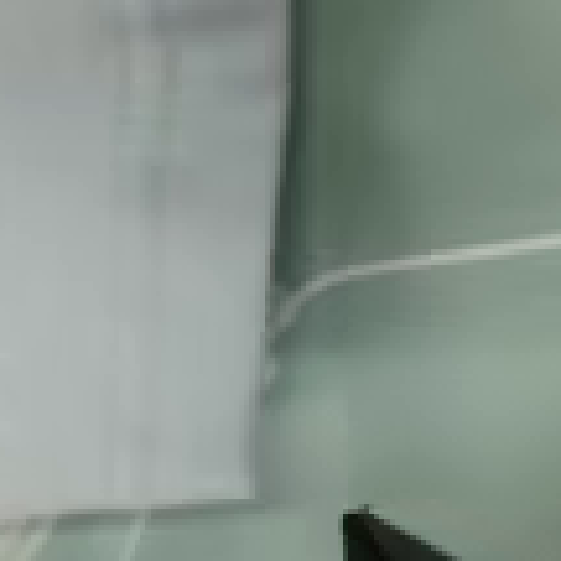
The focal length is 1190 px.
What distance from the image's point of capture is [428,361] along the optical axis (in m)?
0.20

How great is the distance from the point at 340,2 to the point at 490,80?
0.077 feet

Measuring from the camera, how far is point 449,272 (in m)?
0.19

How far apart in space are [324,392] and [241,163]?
44 millimetres

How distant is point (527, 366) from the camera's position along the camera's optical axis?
19.4cm

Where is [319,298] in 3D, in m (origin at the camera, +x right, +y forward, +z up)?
(0.006, 0.198, -0.003)

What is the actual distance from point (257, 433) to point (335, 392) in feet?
0.06

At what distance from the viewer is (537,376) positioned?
194 mm

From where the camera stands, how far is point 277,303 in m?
0.20

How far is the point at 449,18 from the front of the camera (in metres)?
0.17

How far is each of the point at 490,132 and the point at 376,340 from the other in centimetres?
4.1

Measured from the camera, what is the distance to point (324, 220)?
0.622ft

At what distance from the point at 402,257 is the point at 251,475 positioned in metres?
0.06

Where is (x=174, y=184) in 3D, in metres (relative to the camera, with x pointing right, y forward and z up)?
(-0.017, 0.193, 0.016)

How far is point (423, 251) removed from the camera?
0.617 feet

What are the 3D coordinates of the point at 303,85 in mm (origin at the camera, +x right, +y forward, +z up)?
(3, 178, 29)

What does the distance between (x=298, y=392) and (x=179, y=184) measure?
0.142 ft

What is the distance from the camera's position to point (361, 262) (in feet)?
0.63
